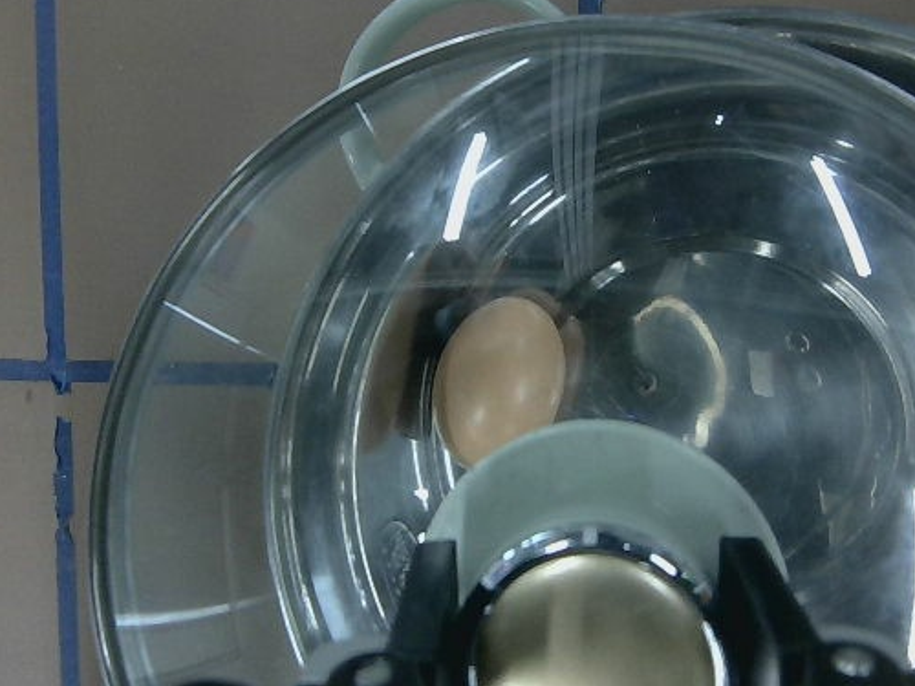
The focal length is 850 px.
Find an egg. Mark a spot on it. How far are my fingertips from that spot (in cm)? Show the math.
Where the fingertips would meet: at (586, 586), depth: about 16.0 cm
Egg: at (502, 363), depth: about 27.2 cm
Ahead = object depth - fingertip depth = 27.2 - 16.0 = 11.2 cm
Right of the fingertips: about -1.9 cm
Down from the fingertips: about -3.1 cm
Total distance = sqrt(ahead^2 + right^2 + down^2) = sqrt(11.2^2 + (-1.9)^2 + (-3.1)^2) = 11.8 cm
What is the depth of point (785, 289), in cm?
26.3
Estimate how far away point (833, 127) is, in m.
0.211
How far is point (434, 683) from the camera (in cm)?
11.8
